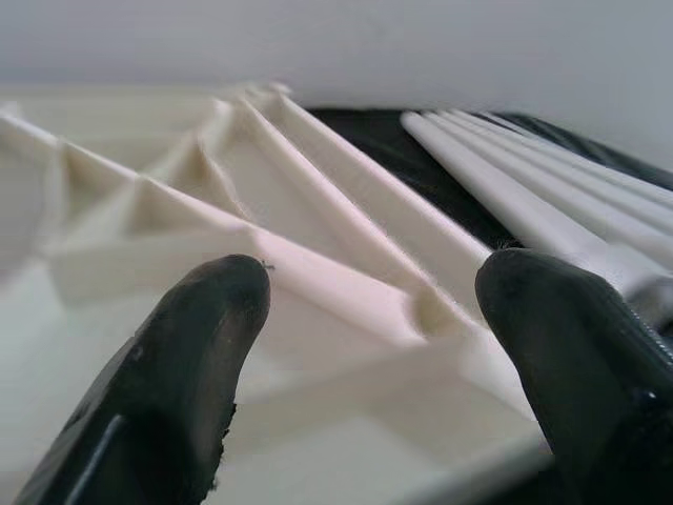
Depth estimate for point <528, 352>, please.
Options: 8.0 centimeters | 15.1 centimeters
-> 8.0 centimeters
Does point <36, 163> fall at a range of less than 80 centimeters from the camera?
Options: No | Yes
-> Yes
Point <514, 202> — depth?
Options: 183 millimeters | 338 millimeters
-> 338 millimeters
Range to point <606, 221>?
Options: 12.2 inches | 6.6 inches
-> 12.2 inches
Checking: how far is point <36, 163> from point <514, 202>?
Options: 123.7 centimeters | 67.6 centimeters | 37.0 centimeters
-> 37.0 centimeters
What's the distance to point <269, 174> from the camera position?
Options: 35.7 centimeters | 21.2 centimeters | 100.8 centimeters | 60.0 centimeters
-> 35.7 centimeters
